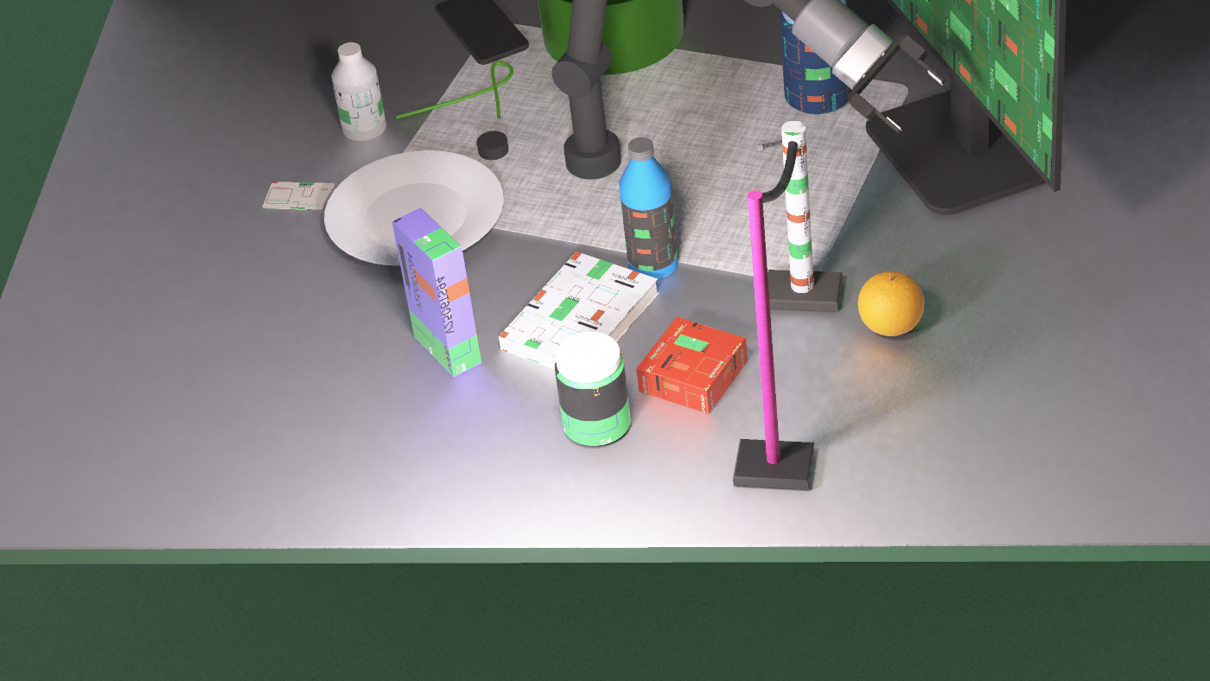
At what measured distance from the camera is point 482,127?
3450mm

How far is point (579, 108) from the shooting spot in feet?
10.781

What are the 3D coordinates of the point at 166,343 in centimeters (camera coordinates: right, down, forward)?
(-53.8, 0.4, 318.9)

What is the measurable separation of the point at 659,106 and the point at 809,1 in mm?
422

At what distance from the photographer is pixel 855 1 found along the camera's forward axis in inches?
141.17

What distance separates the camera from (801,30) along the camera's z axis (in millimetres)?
3068

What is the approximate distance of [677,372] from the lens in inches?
118.47

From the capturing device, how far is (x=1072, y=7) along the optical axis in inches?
138.90

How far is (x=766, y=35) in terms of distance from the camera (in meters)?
3.547

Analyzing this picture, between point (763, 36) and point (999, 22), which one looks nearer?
point (999, 22)

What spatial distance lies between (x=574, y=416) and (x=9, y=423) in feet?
2.279

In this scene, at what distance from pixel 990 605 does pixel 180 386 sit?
1289 millimetres

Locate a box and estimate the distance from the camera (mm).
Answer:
(437,291), 3002 mm

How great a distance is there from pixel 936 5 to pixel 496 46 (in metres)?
0.662

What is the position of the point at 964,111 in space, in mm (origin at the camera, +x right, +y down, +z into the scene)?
(451, -287, 3268)

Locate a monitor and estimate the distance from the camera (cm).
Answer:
(986, 81), 314.2 cm

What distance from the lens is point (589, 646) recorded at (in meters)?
3.780

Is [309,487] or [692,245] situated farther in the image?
[692,245]

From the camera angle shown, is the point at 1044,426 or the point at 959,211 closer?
the point at 1044,426
